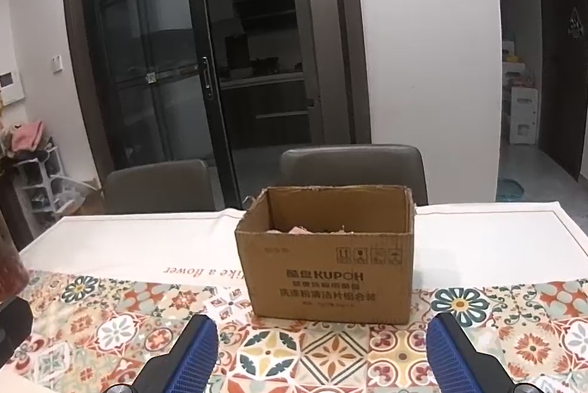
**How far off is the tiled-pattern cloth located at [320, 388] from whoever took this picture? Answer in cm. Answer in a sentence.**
The estimated depth of the tiled-pattern cloth located at [320, 388] from the camera is 41.8 centimetres.

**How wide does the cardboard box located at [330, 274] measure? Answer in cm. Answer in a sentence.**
The cardboard box located at [330, 274] has a width of 22.7 centimetres.

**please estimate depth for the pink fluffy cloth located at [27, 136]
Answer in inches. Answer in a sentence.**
Looking through the camera, the pink fluffy cloth located at [27, 136] is about 64.0 inches away.

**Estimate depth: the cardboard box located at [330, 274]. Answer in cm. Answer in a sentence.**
The cardboard box located at [330, 274] appears at a camera distance of 47.4 centimetres.

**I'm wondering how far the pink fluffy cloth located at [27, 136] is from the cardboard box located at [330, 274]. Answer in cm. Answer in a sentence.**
The estimated distance from the pink fluffy cloth located at [27, 136] to the cardboard box located at [330, 274] is 216.4 centimetres.

